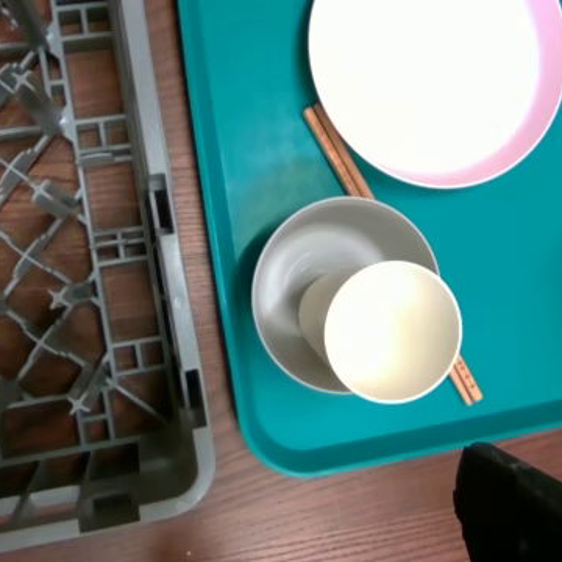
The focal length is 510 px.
1. Is the white cup located at <380, 314> within a radius of 14cm around the gripper fingertips?
no
